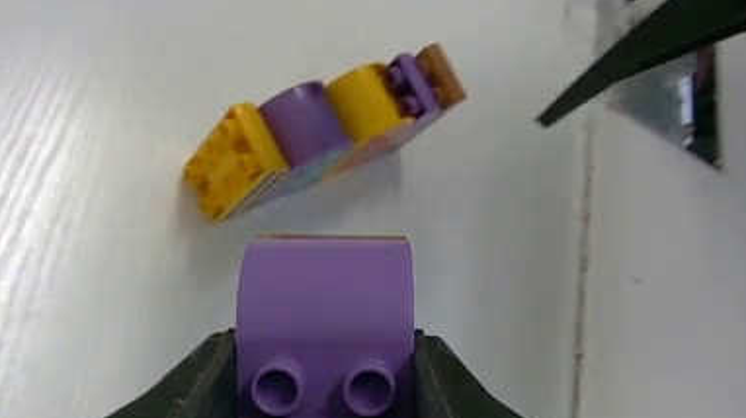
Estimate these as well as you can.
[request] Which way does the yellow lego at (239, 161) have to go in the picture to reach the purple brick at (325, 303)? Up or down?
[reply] down
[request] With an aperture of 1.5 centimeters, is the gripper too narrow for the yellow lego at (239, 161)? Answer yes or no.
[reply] yes
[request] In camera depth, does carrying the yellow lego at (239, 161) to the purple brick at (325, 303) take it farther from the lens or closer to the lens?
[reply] closer
